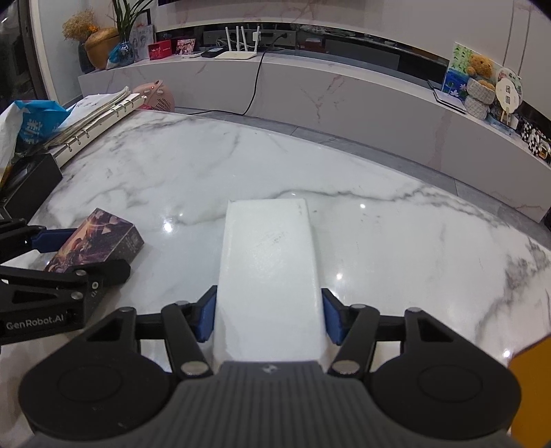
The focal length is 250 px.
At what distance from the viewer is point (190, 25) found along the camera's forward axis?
1176 mm

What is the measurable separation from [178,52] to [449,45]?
62.02 inches

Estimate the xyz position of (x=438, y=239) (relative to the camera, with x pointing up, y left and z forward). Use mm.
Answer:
(-7, -154, 202)

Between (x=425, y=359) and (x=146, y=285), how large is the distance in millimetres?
177

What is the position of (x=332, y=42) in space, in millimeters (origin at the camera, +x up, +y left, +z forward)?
(1118, -365, 1197)

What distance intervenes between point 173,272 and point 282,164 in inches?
6.24

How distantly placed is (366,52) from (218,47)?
0.84m

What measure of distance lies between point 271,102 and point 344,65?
0.41 meters

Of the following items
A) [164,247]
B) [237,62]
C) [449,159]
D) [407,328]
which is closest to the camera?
[407,328]

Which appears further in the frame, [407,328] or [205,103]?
[205,103]

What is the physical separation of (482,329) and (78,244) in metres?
0.33

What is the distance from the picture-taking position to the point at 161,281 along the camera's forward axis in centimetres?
17.4

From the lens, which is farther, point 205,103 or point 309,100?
point 205,103

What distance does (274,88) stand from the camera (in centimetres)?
107.0

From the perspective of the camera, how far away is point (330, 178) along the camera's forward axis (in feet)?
0.83

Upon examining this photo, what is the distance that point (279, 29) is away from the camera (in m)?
1.05

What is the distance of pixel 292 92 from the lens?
1052 millimetres

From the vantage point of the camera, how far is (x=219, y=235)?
203 millimetres

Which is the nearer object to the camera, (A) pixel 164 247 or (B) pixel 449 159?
(A) pixel 164 247

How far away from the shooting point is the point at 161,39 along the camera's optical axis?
4.337ft

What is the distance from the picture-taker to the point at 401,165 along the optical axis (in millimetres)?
994

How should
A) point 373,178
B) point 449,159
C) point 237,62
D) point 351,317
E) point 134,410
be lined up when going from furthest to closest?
point 237,62 → point 449,159 → point 373,178 → point 351,317 → point 134,410

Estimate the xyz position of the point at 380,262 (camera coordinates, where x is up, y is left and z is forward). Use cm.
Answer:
(-2.4, -8.4, 18.7)
